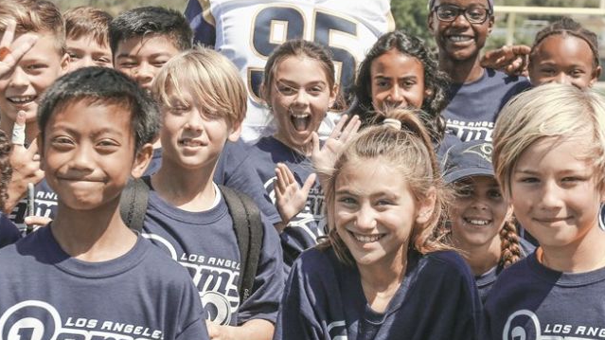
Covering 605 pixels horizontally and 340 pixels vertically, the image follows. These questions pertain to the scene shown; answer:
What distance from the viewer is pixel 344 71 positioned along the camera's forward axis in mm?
4354

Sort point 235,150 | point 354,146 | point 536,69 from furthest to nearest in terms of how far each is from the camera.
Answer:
point 536,69 > point 235,150 > point 354,146

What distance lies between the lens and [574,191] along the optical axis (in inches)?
95.2

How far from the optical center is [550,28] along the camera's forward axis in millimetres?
4230

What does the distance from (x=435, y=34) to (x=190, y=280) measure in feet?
7.09

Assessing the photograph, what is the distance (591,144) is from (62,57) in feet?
7.53

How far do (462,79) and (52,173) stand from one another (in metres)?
2.22

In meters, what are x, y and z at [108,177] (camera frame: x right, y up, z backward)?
(-0.46, -0.02, -2.45)

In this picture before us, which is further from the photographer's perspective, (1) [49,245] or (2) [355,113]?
(2) [355,113]

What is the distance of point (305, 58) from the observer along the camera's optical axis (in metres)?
3.73

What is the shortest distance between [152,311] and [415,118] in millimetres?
1293

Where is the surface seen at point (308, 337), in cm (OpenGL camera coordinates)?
(2, -45, -275)

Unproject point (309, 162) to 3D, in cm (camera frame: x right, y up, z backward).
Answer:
(2, 3, -369)

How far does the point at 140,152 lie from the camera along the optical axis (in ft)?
8.55

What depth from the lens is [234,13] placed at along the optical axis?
4471mm

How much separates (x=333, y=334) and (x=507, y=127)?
0.72 metres

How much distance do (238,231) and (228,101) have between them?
421 mm

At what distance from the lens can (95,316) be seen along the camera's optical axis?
2.37 m

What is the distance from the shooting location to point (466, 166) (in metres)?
3.20

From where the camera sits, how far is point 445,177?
3167 mm

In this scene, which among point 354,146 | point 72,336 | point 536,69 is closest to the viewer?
point 72,336

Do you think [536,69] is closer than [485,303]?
No

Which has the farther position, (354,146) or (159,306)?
(354,146)
